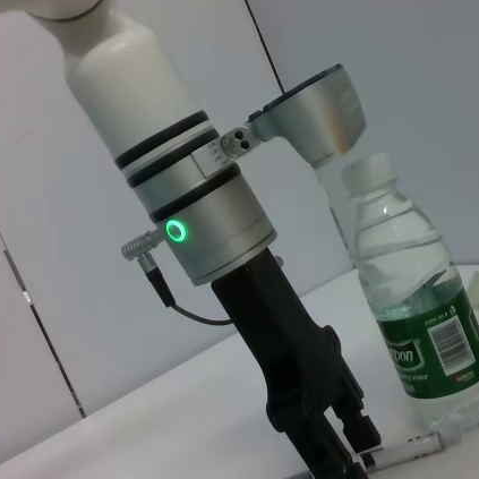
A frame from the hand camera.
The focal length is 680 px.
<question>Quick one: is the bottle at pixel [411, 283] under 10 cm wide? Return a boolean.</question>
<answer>true</answer>
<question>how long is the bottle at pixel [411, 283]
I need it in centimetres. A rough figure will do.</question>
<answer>around 18 cm</answer>
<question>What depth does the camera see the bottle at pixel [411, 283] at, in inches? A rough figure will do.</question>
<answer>around 16 in</answer>
